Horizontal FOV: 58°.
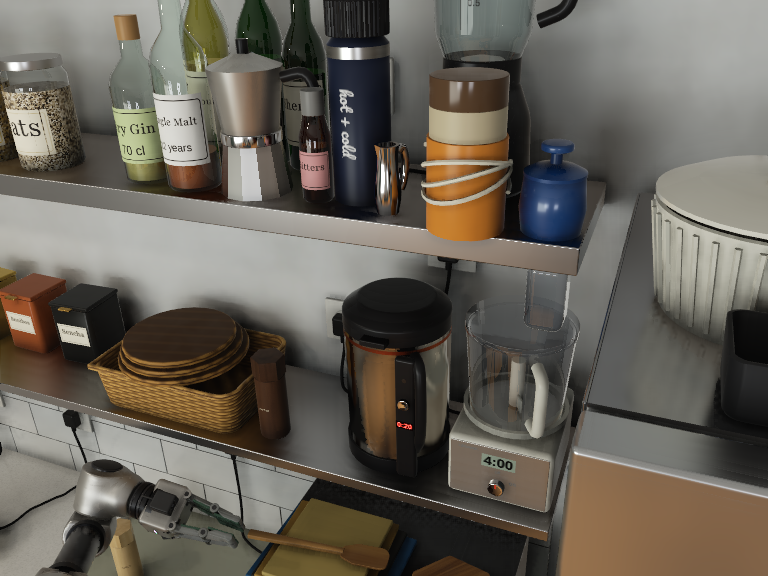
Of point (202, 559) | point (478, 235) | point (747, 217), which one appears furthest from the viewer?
point (202, 559)

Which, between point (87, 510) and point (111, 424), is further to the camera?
point (111, 424)

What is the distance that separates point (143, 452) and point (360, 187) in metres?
1.096

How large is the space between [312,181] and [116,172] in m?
0.373

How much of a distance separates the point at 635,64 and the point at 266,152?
50.9 centimetres

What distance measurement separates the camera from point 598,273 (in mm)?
1072

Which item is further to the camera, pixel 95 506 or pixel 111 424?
pixel 111 424

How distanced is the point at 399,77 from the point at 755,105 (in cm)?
49.0

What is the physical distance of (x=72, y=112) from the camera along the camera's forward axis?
112.4 centimetres

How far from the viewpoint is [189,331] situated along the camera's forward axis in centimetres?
128.5

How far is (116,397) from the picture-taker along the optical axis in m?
1.273

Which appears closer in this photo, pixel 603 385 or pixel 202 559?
pixel 603 385

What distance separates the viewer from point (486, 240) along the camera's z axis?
0.839 meters

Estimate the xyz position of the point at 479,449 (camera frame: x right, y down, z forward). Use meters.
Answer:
(0.138, 0.234, 1.010)

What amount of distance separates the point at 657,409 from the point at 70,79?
1212 mm

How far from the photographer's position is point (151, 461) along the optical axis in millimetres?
1709

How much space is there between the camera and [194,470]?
5.441ft

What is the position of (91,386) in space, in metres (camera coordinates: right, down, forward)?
(-0.566, 0.191, 1.352)

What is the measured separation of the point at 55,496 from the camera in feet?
5.794

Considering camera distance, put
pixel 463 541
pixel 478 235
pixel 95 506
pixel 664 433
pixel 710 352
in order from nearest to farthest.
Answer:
pixel 664 433, pixel 710 352, pixel 478 235, pixel 95 506, pixel 463 541

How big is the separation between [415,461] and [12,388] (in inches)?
32.62

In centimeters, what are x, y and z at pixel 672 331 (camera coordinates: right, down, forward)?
(26.2, 3.9, 63.4)

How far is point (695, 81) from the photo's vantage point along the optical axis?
910mm
